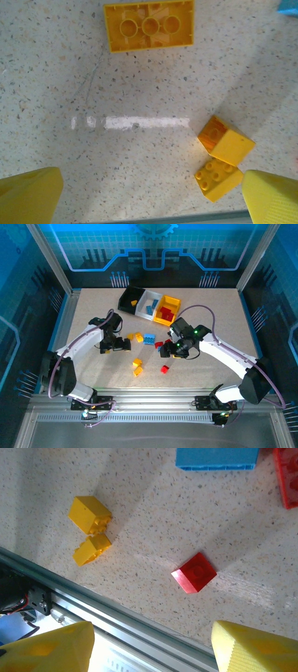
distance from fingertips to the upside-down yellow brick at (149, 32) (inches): 4.0
